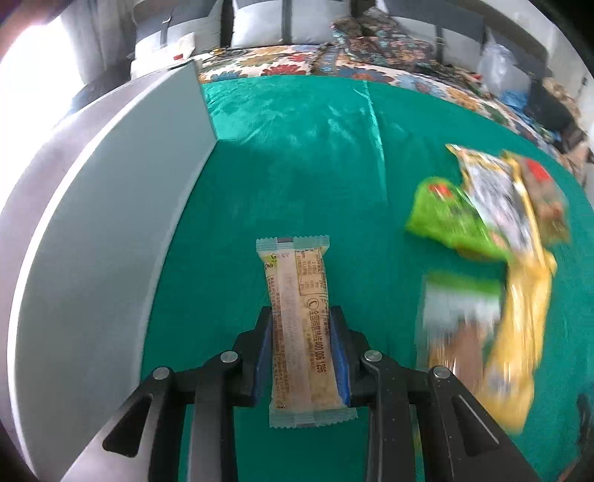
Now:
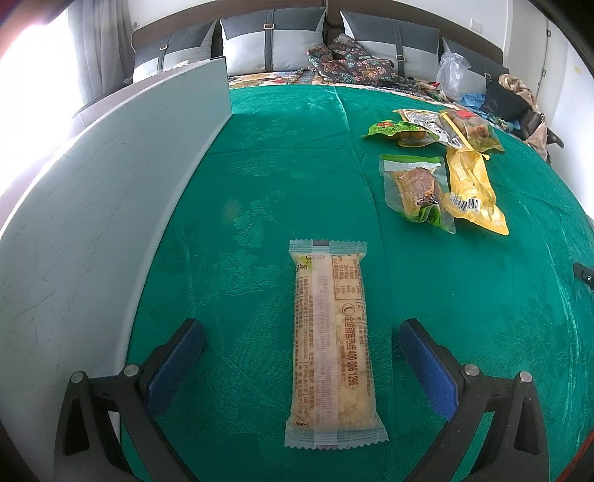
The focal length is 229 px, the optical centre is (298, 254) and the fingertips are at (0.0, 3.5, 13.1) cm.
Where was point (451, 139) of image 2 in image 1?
[521, 234]
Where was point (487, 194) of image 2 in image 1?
[531, 359]
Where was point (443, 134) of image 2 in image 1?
[514, 224]
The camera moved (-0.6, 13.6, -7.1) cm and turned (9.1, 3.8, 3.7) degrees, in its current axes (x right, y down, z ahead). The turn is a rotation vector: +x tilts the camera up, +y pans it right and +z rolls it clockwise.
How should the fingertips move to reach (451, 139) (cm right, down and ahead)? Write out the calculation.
Match in image 1: (521, 234)
Lens distortion: too large to triangulate
Depth ≈ 20.4 cm
Right of the camera ≈ 18.4 cm
Down from the camera ≈ -13.9 cm
Offset = (right, down, depth) − fingertips = (18.4, -13.9, 20.4) − (0.0, 3.5, 13.1) = (18.4, -17.4, 7.3) cm
Between the fingers? no
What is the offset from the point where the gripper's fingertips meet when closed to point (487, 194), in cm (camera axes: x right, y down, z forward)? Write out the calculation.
Match in image 1: (531, 359)
Lens distortion: too large to triangulate
Depth ≈ 15.4 cm
Right of the camera ≈ 17.5 cm
Down from the camera ≈ -5.6 cm
Offset = (right, down, depth) − fingertips = (17.5, -5.6, 15.4) − (0.0, 3.5, 13.1) = (17.5, -9.1, 2.3) cm
Between the fingers? no
